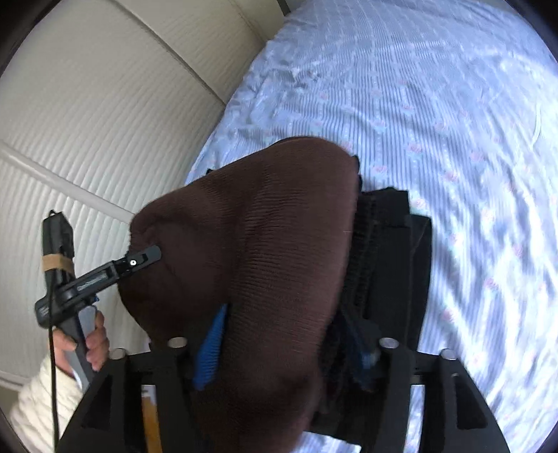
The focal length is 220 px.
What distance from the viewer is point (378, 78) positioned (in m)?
0.37

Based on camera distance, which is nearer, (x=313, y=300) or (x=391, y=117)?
(x=313, y=300)

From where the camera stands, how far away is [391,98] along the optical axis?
0.33m

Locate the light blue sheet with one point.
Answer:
(456, 103)

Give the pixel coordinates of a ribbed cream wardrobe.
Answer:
(84, 121)

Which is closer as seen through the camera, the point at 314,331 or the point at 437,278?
the point at 314,331

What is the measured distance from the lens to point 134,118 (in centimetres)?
76.6

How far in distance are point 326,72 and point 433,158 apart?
37.5 cm

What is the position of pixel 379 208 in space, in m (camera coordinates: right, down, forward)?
(0.094, -0.018, 0.186)

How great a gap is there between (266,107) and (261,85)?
15.7 cm

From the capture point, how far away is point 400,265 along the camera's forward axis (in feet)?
0.54

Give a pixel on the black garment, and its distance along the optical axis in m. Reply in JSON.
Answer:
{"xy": [396, 245], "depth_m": 0.173}

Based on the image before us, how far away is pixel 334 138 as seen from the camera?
355 millimetres

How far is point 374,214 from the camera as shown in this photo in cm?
18.2

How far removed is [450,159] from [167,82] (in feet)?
4.12

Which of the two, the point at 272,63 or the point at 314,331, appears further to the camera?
the point at 272,63

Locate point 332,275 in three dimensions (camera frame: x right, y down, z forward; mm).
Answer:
(26, 24, 103)

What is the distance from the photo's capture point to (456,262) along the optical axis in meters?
0.20

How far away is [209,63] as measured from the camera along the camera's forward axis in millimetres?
1060

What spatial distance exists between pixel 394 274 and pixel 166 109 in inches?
47.75
